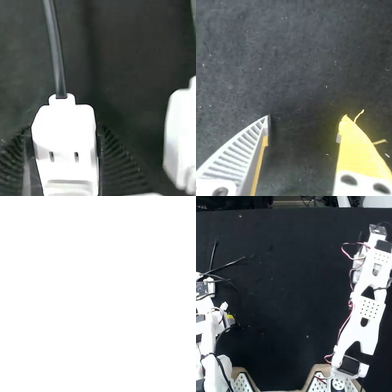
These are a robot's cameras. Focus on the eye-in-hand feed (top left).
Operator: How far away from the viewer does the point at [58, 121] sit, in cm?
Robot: 10.3 centimeters.
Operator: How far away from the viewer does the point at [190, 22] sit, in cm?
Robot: 11.9 centimeters.
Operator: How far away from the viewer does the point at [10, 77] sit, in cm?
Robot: 12.0 centimeters.
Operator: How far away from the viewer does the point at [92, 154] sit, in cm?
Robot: 10.7 centimeters.
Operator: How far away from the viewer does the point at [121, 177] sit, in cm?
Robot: 9.1 centimeters.
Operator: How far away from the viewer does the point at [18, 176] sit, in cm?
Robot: 8.8 centimeters.
